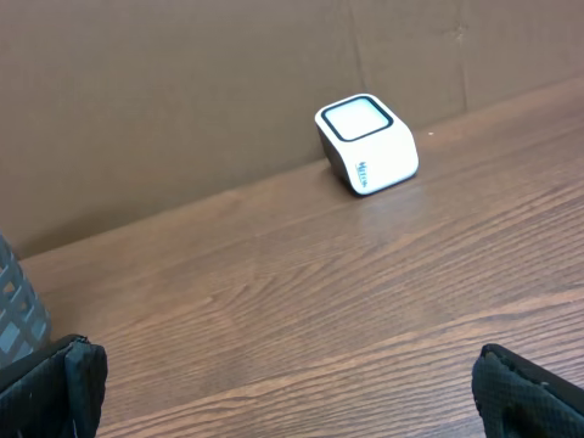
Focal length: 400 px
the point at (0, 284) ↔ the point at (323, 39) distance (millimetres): 471
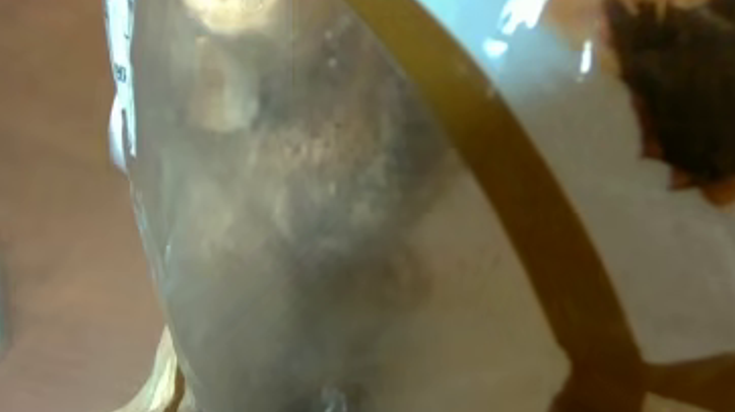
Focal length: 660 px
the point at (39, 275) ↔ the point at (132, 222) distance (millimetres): 72
